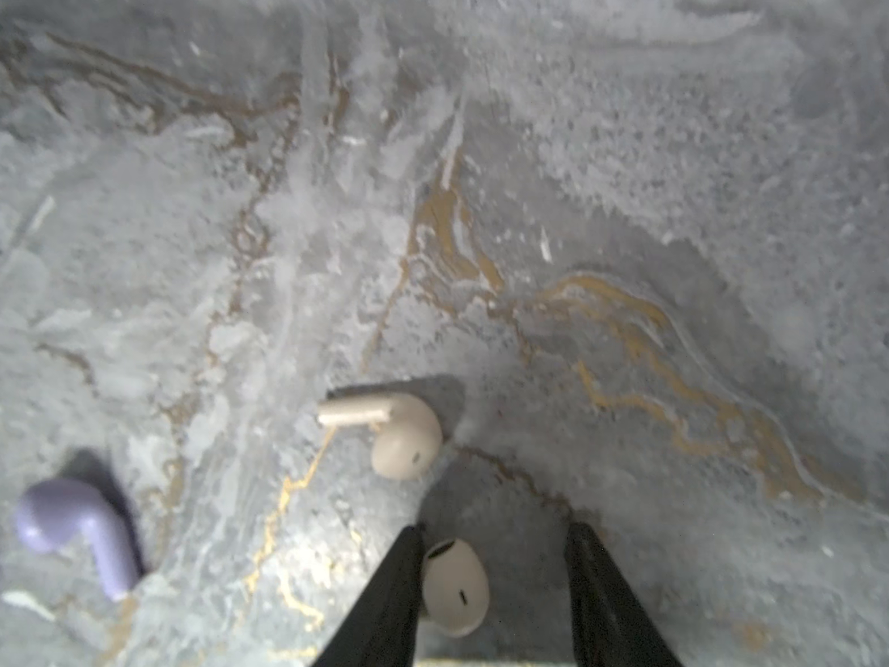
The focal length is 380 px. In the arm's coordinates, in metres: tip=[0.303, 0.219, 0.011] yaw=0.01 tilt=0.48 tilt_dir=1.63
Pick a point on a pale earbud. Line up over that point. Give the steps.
Pale earbud: pixel (456, 589)
Where the gripper would land: (493, 540)
Error right in the image ~ -0.008 m
Error up in the image ~ -0.005 m
Image right, in the arm's axes = (cos(yaw), sin(yaw)) = (cos(0.01), sin(0.01)) = (1.000, 0.010)
Image up, in the arm's axes = (-sin(yaw), cos(yaw)) = (-0.010, 1.000)
Move = error right * image right + error up * image up = -0.008 * (1.000, 0.010) + (-0.005) * (-0.010, 1.000) = (-0.008, -0.005) m
New position = tip + move = (0.303, 0.219) + (-0.008, -0.005) = (0.295, 0.214) m
Distance to move = sqrt((-0.008)**2 + (-0.005)**2) = 0.009 m
Lined up before the move (within 0.02 m)? 0.009 < 0.02, so yes
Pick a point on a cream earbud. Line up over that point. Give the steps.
Cream earbud: pixel (405, 435)
Where the gripper would land: (493, 540)
Error right in the image ~ -0.020 m
Error up in the image ~ 0.028 m
Image right, in the arm's axes = (cos(yaw), sin(yaw)) = (cos(0.01), sin(0.01)) = (1.000, 0.010)
Image up, in the arm's axes = (-sin(yaw), cos(yaw)) = (-0.010, 1.000)
Move = error right * image right + error up * image up = -0.020 * (1.000, 0.010) + 0.028 * (-0.010, 1.000) = (-0.020, 0.028) m
New position = tip + move = (0.303, 0.219) + (-0.020, 0.028) = (0.283, 0.247) m
Distance to move = sqrt((-0.020)**2 + 0.028**2) = 0.034 m
Lined up before the move (within 0.02 m)? 0.034 >= 0.02, so no
